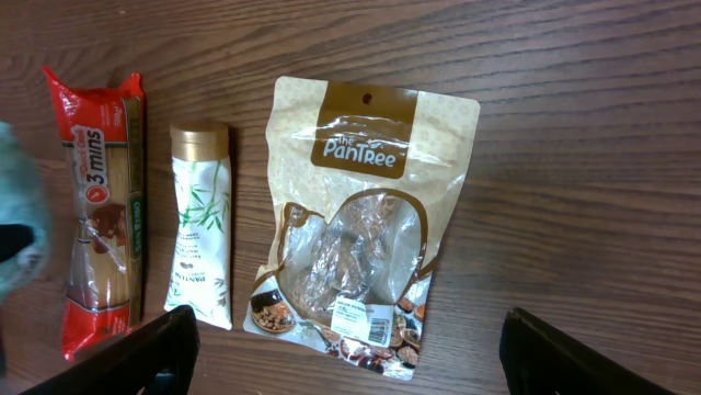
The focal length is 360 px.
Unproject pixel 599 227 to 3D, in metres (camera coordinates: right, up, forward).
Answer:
(0.170, -0.021, 0.237)

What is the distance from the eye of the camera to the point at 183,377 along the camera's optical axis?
88 millimetres

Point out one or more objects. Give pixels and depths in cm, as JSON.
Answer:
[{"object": "gold cap", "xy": [199, 142], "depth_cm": 29.4}, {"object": "brown PanTree pouch", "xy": [356, 209], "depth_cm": 27.1}, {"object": "red spaghetti packet", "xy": [101, 209], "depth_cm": 35.0}]

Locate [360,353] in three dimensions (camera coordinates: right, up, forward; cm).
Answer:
(1.2, -13.5, 30.3)

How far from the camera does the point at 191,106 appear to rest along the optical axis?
0.34 m

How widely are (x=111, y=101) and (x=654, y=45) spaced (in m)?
0.43

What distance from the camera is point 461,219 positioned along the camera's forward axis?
0.27 metres

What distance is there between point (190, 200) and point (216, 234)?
4.1 centimetres

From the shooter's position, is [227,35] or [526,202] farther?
[227,35]

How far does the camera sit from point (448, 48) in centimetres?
25.0

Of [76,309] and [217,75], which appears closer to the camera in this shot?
[217,75]

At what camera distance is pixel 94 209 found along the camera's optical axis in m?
0.35

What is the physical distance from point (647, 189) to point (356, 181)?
18.8cm

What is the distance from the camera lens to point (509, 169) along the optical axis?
0.821 feet

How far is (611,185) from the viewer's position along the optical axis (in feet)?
0.75

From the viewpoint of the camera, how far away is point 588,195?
0.773ft

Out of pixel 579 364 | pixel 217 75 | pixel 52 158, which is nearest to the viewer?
pixel 579 364

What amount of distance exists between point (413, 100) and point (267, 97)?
0.13 m
